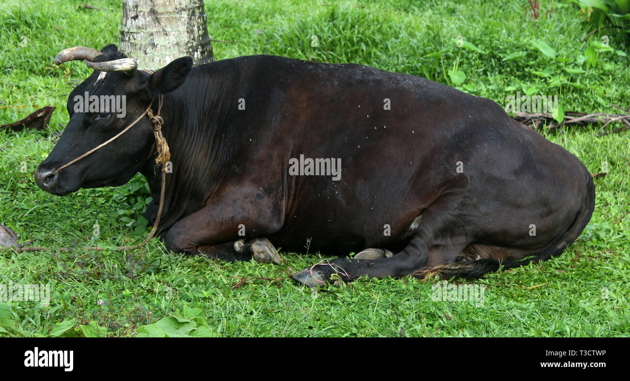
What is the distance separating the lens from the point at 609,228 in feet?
18.1

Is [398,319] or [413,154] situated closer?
[398,319]

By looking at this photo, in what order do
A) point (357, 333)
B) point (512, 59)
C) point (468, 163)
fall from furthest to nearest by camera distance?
point (512, 59)
point (468, 163)
point (357, 333)

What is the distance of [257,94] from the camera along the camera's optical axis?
5.05m

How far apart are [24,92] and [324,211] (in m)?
4.74

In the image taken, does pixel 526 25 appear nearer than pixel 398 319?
No

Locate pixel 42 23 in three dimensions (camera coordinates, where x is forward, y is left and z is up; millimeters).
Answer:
(8977, 3651, 2239)

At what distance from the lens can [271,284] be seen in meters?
4.49

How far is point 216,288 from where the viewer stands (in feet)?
14.3

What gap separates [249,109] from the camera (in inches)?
198

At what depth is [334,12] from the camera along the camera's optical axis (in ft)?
28.5

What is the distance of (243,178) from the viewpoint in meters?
4.88

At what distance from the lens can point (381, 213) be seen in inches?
191

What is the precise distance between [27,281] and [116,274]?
54 cm

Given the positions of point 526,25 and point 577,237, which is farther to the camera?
point 526,25

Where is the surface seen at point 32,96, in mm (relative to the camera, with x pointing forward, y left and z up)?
(7688, 3238, 1078)

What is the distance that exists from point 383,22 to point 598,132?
3.08 m

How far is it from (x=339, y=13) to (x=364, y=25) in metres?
0.37

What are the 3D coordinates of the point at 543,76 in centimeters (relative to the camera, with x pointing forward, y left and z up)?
(802, -274, 136)

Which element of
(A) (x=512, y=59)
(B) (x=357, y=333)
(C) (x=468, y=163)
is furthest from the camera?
(A) (x=512, y=59)

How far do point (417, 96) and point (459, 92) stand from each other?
0.37 metres

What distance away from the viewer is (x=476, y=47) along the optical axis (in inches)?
328

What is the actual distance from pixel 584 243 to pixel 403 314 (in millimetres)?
2063
